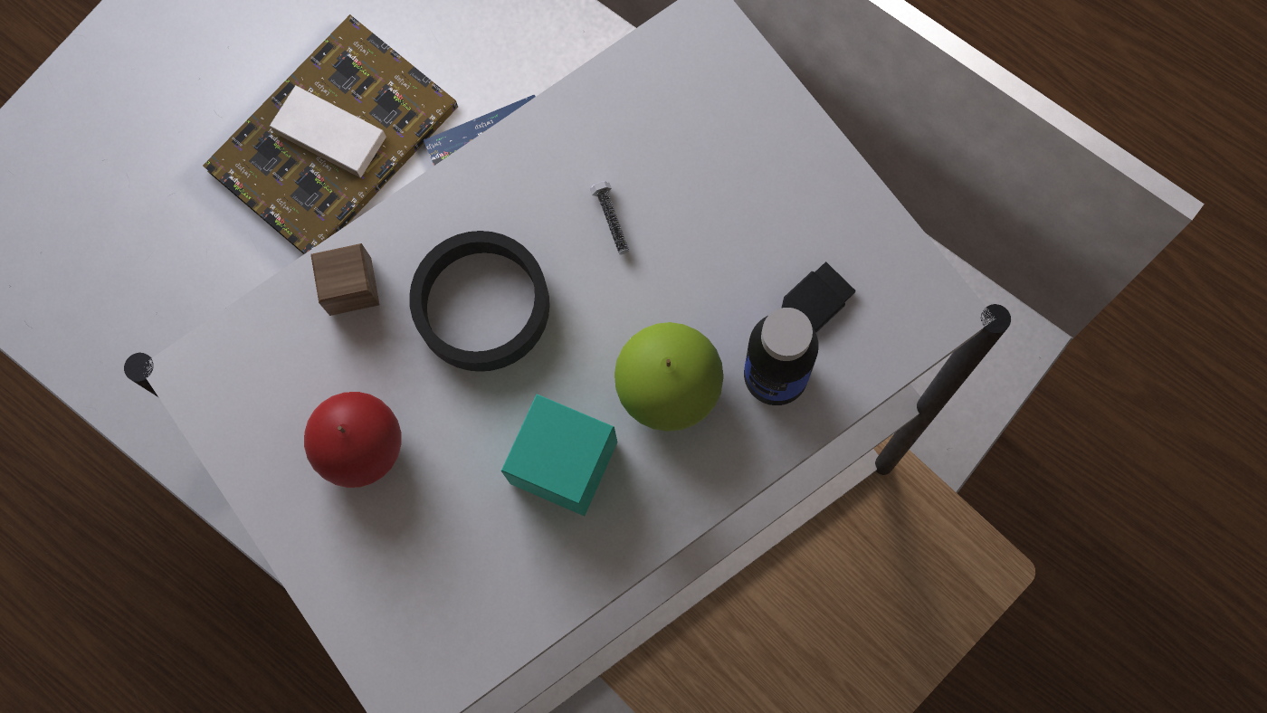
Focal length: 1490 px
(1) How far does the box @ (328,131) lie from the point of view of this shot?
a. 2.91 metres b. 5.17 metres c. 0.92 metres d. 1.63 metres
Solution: d
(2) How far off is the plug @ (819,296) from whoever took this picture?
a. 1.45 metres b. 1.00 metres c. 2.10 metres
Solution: b
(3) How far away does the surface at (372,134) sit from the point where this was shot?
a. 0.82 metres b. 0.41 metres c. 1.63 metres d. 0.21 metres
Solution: c
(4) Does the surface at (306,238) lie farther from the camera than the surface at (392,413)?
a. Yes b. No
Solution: a
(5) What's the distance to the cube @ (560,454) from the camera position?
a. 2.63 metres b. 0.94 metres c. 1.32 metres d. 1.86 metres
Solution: b
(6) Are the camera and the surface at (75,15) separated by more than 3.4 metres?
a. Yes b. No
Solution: b
